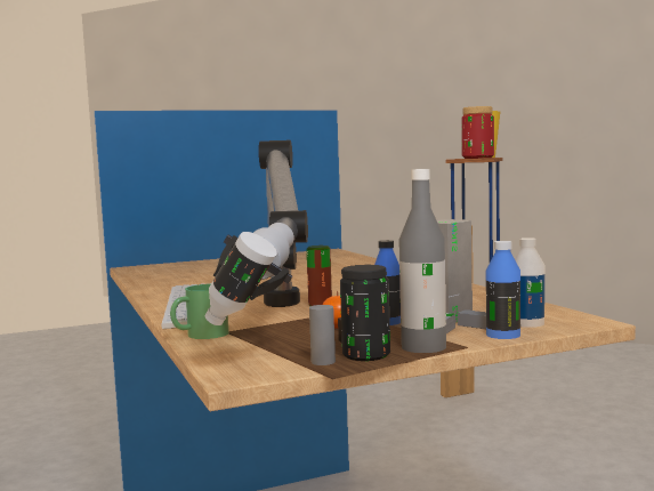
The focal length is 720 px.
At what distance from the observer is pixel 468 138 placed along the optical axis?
149.2 centimetres

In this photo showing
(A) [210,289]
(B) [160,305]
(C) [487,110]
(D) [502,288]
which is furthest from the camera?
(B) [160,305]

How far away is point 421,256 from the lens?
1.169 meters

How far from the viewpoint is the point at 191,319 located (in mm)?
1349

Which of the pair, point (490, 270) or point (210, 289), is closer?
point (210, 289)

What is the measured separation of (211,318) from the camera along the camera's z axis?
1.114m

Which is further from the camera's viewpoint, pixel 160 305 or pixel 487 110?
pixel 160 305

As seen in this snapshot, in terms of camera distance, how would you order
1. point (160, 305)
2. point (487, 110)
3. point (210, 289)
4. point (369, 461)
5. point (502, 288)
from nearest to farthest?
1. point (210, 289)
2. point (502, 288)
3. point (487, 110)
4. point (160, 305)
5. point (369, 461)

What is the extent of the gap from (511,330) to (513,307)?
0.134 feet

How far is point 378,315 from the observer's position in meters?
1.145

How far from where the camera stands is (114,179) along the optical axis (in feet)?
7.650

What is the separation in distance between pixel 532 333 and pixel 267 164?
66.6cm

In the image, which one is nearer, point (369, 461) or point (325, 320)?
point (325, 320)

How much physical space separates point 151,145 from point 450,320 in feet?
4.551

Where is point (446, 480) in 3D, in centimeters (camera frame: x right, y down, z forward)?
(43.9, 85.9, 262.7)

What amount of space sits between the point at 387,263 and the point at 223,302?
0.406 m

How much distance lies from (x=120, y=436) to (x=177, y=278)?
67.9 cm

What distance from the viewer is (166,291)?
6.152 feet

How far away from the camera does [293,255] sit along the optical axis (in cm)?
161.9

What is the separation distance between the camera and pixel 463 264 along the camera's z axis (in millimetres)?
1408

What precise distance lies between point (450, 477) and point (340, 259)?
3.136ft

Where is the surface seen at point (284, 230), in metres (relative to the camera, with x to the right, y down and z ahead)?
(-0.076, -0.028, 1.316)

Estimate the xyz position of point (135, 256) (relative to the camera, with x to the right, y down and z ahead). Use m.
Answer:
(-0.624, 0.035, 2.378)
